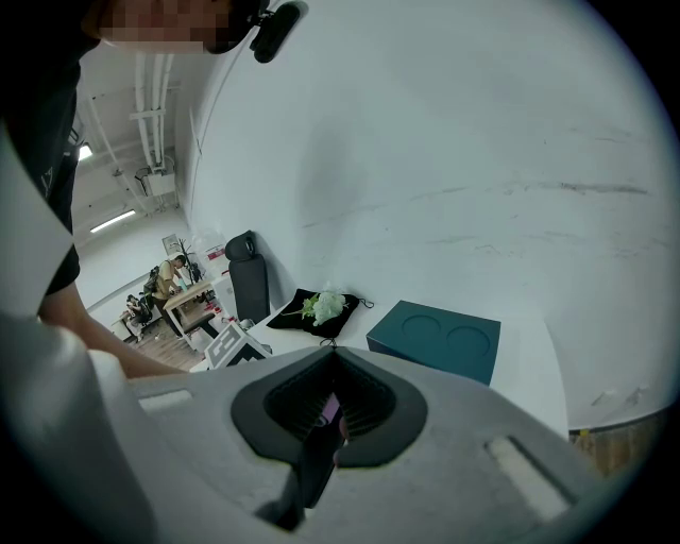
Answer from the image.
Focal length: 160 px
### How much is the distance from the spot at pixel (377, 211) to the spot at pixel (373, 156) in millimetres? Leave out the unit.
141

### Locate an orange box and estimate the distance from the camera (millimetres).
not in the image

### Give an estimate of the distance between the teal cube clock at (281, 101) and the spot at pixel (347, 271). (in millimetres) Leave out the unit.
no teal cube clock visible

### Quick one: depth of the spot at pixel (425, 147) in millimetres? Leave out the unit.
271

